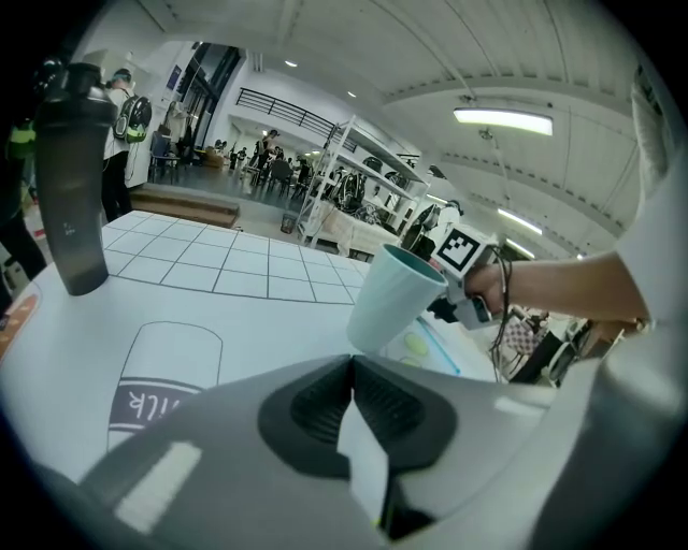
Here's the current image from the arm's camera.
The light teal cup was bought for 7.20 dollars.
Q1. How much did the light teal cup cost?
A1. The light teal cup cost 7.20 dollars.

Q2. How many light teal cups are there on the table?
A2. Just one

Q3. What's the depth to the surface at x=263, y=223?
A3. Approximately 2.420 m

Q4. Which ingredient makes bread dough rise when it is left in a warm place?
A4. Yeast

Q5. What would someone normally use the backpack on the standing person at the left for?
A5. It is normally used for carrying belongings on your back.

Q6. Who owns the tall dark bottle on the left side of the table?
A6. I can't tell from the photo who owns it.

